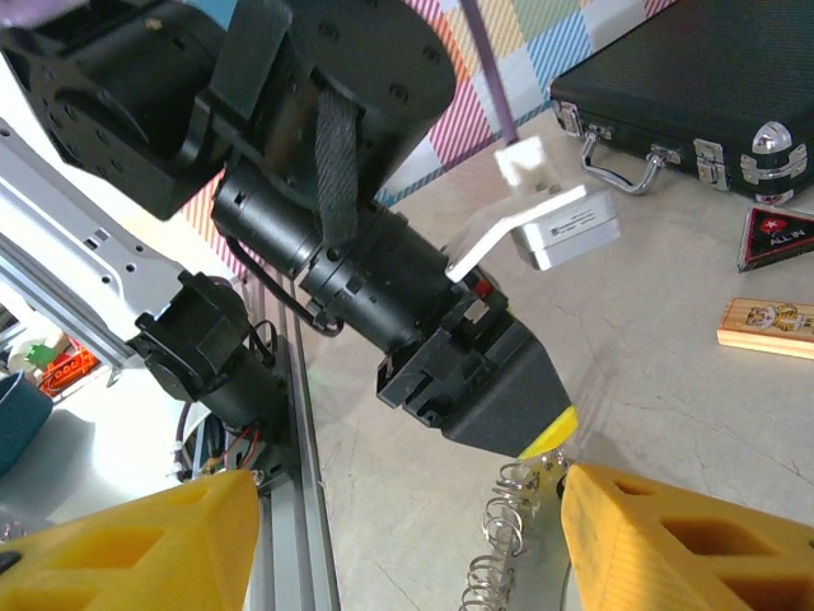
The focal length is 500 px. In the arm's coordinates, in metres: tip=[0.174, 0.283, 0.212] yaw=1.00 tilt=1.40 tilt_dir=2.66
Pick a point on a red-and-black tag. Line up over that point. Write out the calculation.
Red-and-black tag: pixel (779, 234)
Going straight down, the gripper lands: below the picture
Error right in the picture ≈ 0.192 m
Error up in the picture ≈ 0.246 m
Picture right, in the arm's axes = (cos(yaw), sin(yaw)) = (cos(1.00), sin(1.00)) = (0.540, 0.841)
Picture up, in the arm's axes = (-sin(yaw), cos(yaw)) = (-0.841, 0.540)
Move = error right × picture right + error up × picture up = 0.192 × (0.540, 0.841) + 0.246 × (-0.841, 0.540) = (-0.103, 0.294) m
Goal = tip + move = (0.174, 0.283) + (-0.103, 0.294) = (0.071, 0.577) m
Length of the move = √((-0.103)² + 0.294²) = 0.312 m
Already lined up (within 0.02 m)? 0.312 ≥ 0.02, so no
